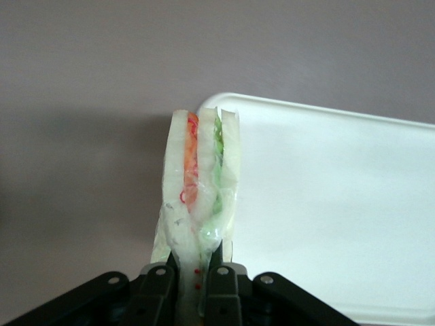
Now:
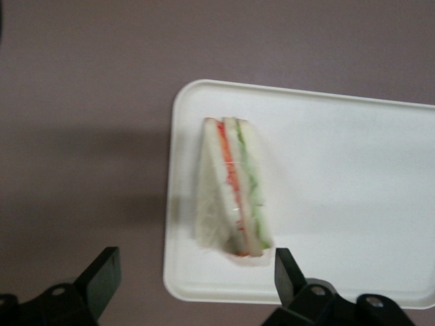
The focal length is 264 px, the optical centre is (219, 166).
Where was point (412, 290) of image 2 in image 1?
[422, 308]
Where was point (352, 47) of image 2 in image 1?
[380, 66]
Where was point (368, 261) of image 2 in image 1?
[380, 278]
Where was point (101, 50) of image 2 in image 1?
[126, 58]
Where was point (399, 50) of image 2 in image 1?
[427, 71]
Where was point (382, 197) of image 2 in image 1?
[398, 216]
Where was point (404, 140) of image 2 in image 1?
[425, 161]
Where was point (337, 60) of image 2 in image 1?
[364, 78]
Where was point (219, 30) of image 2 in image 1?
[248, 43]
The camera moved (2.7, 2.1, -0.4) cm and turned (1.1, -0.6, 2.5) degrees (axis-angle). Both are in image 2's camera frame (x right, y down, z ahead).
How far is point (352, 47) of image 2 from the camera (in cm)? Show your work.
In image 1: (380, 66)
Lens distortion: small
With the camera's turn undone = (380, 66) rotated by (-1.1, 0.6, -2.5) degrees = (378, 64)
Shift in x = 378 - 352 = 26 px
Pixels from centre = 378 - 219 = 159 px
Depth = (focal length * move right - pixels from centre * move ahead) / shift = (264 * 2.7 - 159 * (-0.4)) / 26 = (712.8 - (-63.6)) / 26 = 776.4 / 26 = 29.9 cm
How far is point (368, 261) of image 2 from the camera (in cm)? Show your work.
In image 1: (380, 278)
Lens distortion: small
With the camera's turn undone = (380, 278) rotated by (-1.1, 0.6, -2.5) degrees = (390, 277)
Shift in x = 390 - 368 = 22 px
Pixels from centre = 390 - 219 = 171 px
Depth = (focal length * move right - pixels from centre * move ahead) / shift = (264 * 2.7 - 171 * (-0.4)) / 22 = (712.8 - (-68.4)) / 22 = 781.2 / 22 = 35.5 cm
